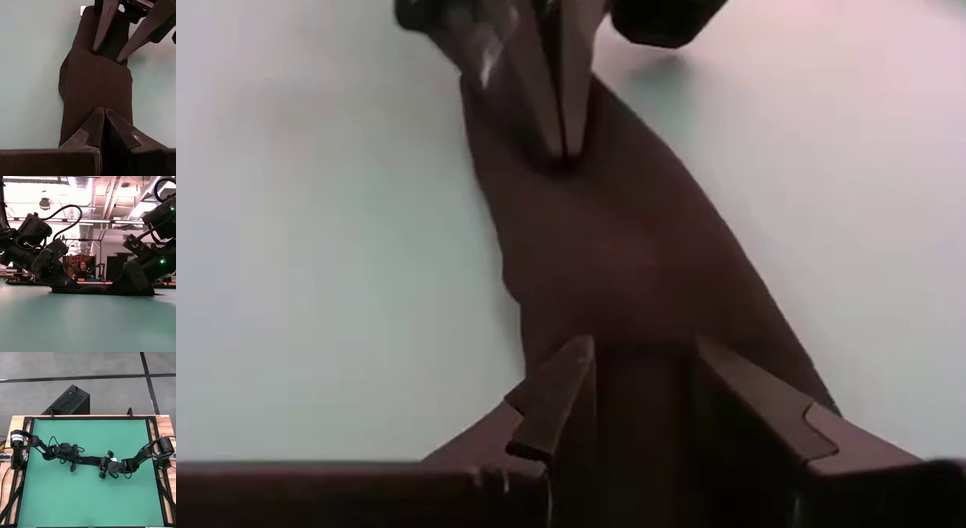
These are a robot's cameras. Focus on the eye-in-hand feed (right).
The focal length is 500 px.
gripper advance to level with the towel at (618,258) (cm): 3.4
